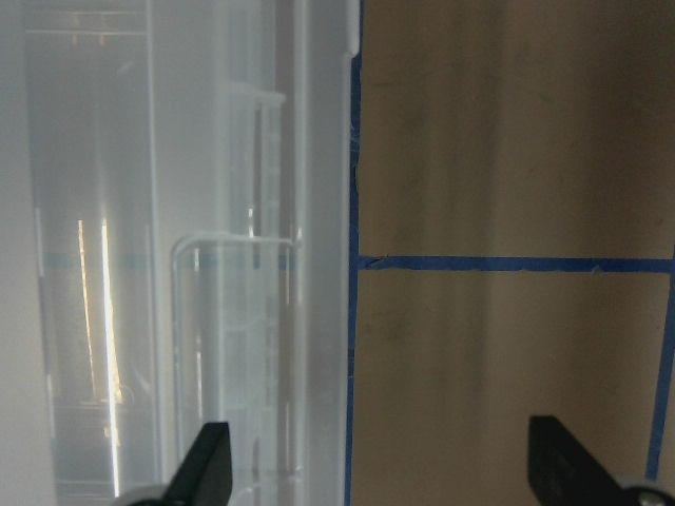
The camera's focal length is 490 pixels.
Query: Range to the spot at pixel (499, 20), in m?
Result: The camera is 0.322 m from the spot at pixel (499, 20).
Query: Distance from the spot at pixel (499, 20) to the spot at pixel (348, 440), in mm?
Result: Roughly 309 mm in a straight line.
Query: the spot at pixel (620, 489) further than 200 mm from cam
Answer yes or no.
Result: No
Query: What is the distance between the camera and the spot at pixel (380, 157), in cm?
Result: The depth is 33.2 cm.
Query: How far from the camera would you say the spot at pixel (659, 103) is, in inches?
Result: Maybe 13.2 in.
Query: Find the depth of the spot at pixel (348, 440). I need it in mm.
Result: I'd say 361 mm.
